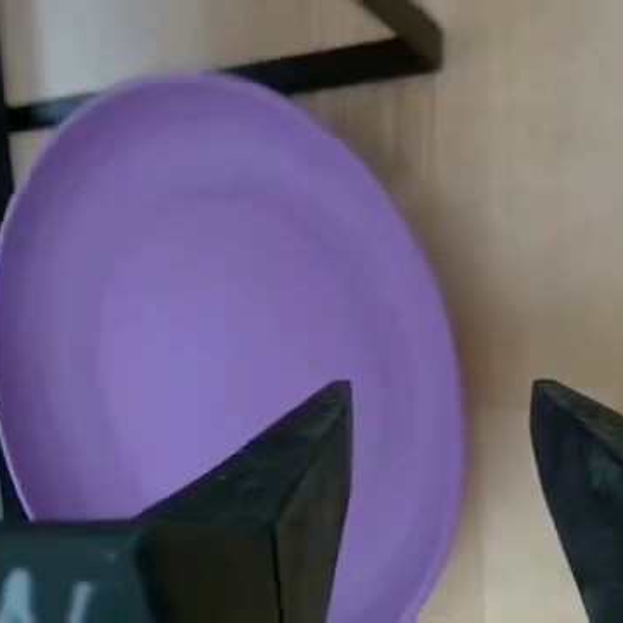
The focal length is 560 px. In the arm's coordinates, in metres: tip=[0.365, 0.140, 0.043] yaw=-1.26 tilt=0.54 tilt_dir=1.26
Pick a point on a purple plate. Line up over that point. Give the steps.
Purple plate: pixel (211, 279)
Going straight down, the gripper lands at: (512, 380)
Offset right in the image ≈ -0.107 m
Offset up in the image ≈ 0.029 m
Image right, in the arm's axes = (cos(yaw), sin(yaw)) = (cos(-1.26), sin(-1.26)) = (0.306, -0.952)
Image up, in the arm's axes = (-sin(yaw), cos(yaw)) = (0.952, 0.306)
Move = offset right × image right + offset up × image up = -0.107 × (0.306, -0.952) + 0.029 × (0.952, 0.306) = (-0.005, 0.111) m
Target = tip + move = (0.365, 0.140) + (-0.005, 0.111) = (0.360, 0.251) m
Length of the move = √((-0.005)² + 0.111²) = 0.111 m
Lined up already (within 0.02 m)? 0.111 ≥ 0.02, so no
